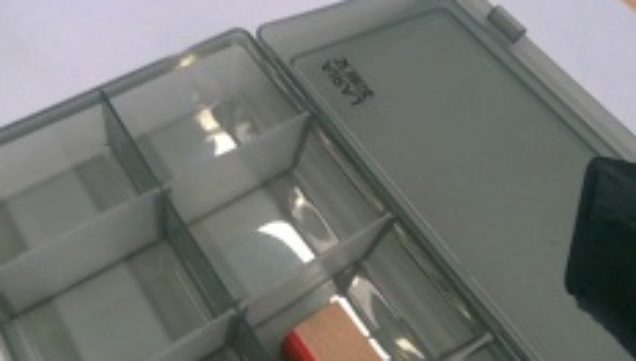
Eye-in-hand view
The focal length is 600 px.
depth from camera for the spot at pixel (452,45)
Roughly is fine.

The depth is 31 centimetres.

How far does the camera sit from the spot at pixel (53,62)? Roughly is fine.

I'd say 26 centimetres.

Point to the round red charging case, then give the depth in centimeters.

There isn't a round red charging case in this view.

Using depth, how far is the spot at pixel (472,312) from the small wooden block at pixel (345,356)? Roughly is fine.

Close to 5 centimetres.

